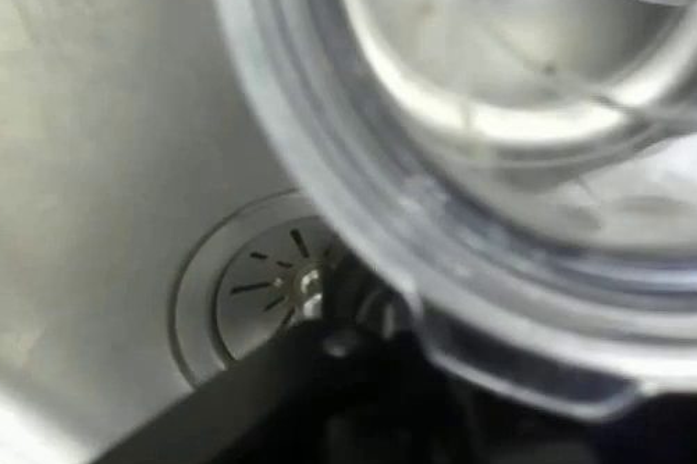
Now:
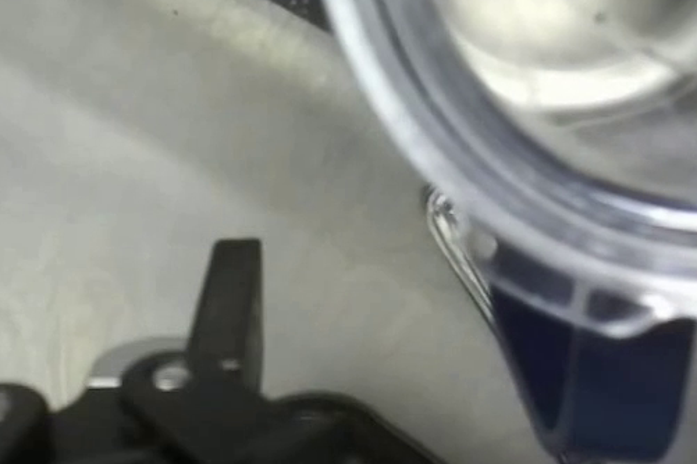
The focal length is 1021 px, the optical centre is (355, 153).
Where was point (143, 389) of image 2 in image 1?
on the gripper
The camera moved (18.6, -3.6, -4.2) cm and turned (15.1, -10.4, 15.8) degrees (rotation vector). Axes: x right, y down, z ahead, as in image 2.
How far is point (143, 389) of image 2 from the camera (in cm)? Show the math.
In image 1: it moves with the camera, so can't triangulate
Estimated depth ≈ 11.2 cm
